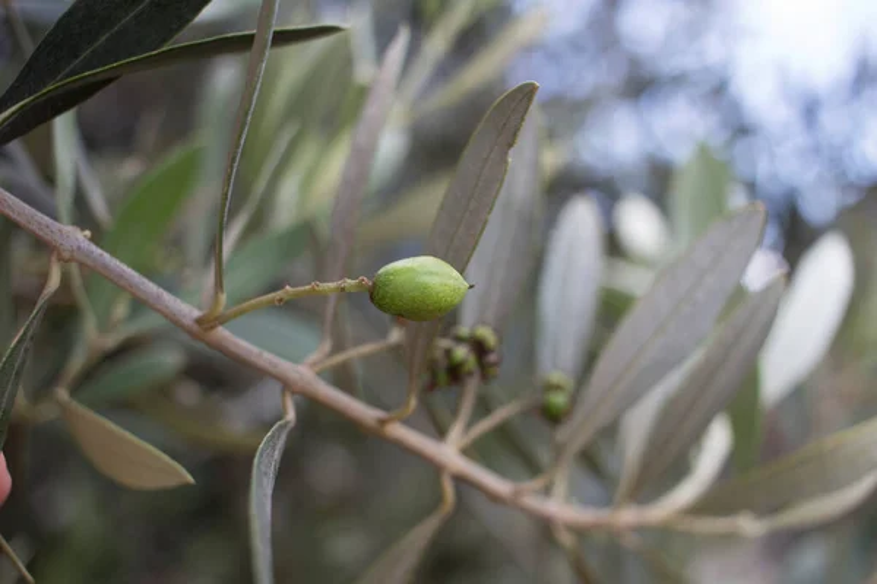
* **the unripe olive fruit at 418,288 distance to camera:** 184 millimetres.
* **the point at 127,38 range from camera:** 213 millimetres.
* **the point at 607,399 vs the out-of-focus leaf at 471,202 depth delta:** 60 millimetres.
